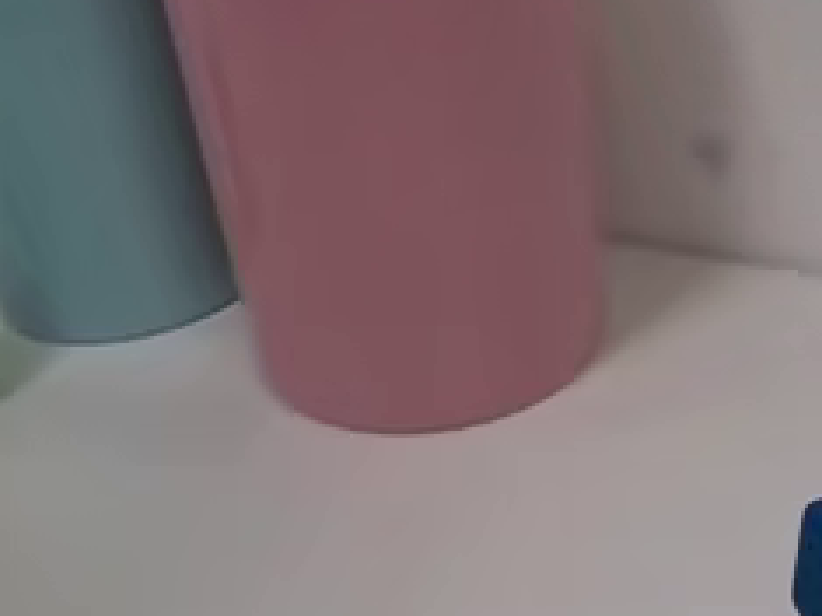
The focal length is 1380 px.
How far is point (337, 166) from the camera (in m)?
0.476
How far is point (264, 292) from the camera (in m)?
0.532
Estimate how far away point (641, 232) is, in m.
0.614
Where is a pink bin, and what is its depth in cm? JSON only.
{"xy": [383, 43], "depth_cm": 45.2}
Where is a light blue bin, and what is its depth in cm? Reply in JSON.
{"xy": [29, 5], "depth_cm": 55.6}
